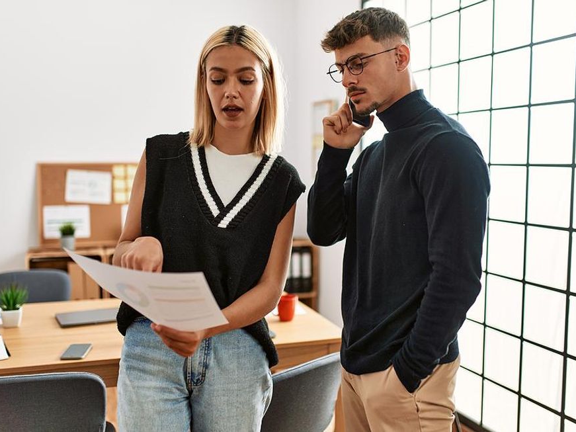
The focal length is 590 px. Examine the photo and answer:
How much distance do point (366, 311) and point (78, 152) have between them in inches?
142

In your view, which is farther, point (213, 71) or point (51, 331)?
point (51, 331)

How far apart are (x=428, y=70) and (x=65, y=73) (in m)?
2.70

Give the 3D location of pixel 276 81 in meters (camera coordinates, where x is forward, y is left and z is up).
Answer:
(1.53, 0.03, 0.35)

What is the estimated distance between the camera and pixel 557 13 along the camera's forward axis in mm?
2377

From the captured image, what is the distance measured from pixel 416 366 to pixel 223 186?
2.04 feet

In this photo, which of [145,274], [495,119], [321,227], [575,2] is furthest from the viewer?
[495,119]

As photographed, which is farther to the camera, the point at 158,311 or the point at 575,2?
the point at 575,2

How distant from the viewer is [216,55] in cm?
144

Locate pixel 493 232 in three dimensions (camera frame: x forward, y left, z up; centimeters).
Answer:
(279, -97, -8)

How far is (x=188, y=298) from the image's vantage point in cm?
101

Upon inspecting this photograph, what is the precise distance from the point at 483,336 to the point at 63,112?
3357 millimetres

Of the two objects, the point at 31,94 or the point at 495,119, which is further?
the point at 31,94

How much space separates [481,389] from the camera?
292cm

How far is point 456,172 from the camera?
125 centimetres

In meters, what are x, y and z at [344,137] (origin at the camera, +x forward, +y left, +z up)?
(1.54, -0.15, 0.20)

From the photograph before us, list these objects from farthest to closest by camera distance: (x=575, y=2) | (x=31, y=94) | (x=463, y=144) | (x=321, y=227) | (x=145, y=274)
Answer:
(x=31, y=94), (x=575, y=2), (x=321, y=227), (x=463, y=144), (x=145, y=274)

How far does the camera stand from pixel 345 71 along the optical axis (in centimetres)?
148

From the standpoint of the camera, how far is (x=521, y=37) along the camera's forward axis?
101 inches

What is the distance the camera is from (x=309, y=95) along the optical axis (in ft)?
15.4

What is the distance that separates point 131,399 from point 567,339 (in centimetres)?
180

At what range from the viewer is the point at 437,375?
1.36 m

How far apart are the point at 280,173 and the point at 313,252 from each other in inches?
120
